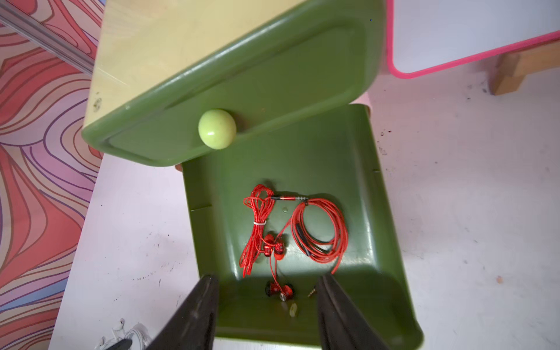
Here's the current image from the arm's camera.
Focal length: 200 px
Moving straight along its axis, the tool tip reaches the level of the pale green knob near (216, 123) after 6.1 centimeters.
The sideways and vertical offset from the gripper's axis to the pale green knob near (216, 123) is 3.5 centimeters to the left and 6.0 centimeters up.
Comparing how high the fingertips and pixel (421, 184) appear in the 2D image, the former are lower.
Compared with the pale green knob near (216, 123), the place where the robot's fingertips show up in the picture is lower.
